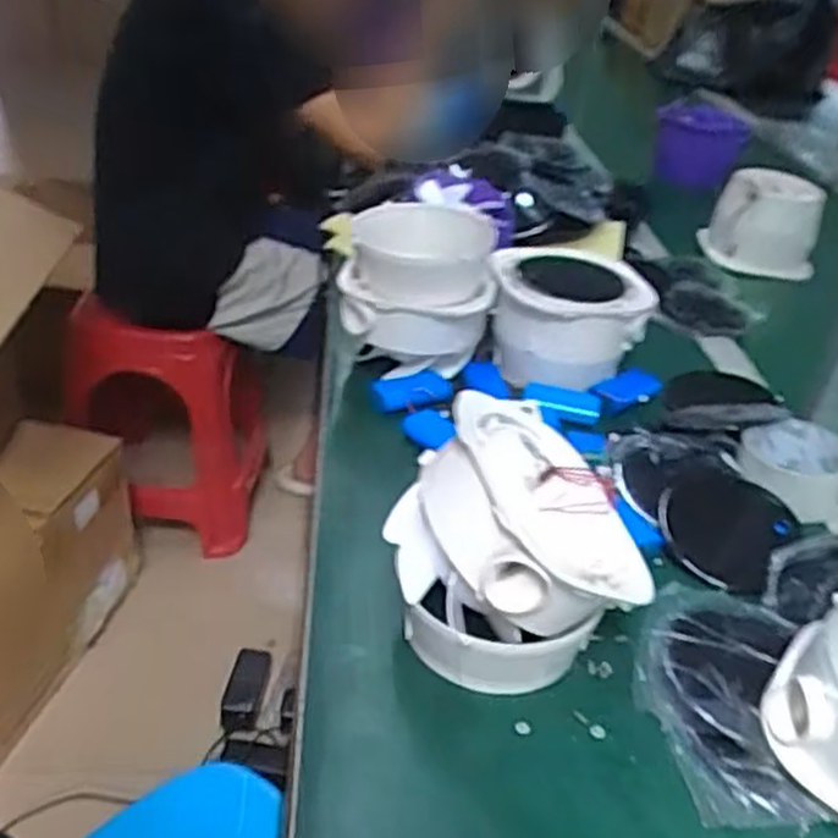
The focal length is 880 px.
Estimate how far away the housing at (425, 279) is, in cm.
82.2
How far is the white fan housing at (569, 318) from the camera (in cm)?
83.0
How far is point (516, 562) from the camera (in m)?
0.452
